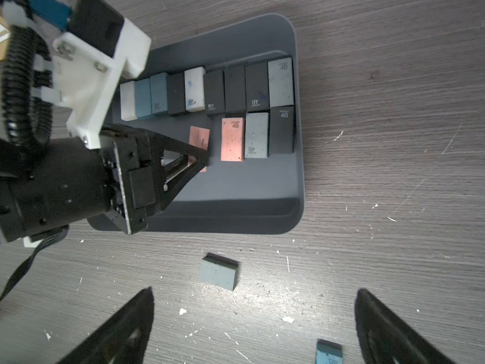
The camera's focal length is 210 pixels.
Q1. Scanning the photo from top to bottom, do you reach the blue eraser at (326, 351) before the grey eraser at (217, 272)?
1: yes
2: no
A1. 2

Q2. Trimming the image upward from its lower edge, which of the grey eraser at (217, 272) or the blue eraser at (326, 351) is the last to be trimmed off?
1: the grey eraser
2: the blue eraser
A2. 1

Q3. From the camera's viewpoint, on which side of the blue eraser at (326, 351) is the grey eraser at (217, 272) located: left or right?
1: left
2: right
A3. 1

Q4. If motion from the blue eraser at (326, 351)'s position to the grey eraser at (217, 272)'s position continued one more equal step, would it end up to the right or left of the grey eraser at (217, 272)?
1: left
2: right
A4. 1

